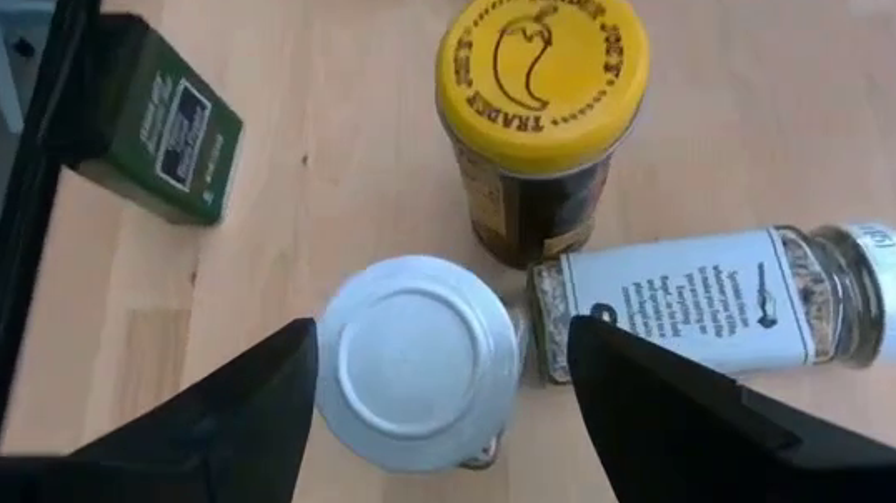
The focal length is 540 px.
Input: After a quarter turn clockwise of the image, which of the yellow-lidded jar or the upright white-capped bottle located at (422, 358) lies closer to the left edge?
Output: the upright white-capped bottle
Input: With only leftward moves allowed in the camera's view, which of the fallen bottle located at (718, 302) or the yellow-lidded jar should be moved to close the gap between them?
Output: the fallen bottle
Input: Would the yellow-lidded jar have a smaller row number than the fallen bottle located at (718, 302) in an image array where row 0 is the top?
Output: yes
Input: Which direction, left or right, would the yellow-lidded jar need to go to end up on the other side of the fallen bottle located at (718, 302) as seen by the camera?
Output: right
